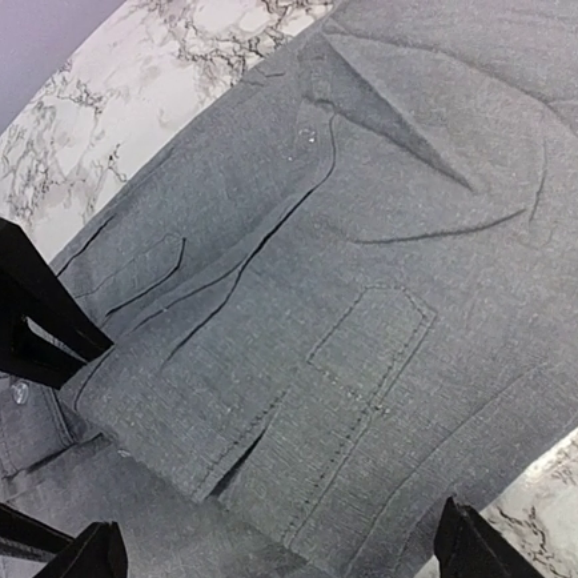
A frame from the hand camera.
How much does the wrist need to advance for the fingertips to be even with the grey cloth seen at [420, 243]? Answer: ~7.9 cm
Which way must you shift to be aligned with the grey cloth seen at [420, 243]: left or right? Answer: Right
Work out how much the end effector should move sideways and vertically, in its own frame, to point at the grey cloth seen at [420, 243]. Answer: Right by 5.0 cm, up by 4.6 cm
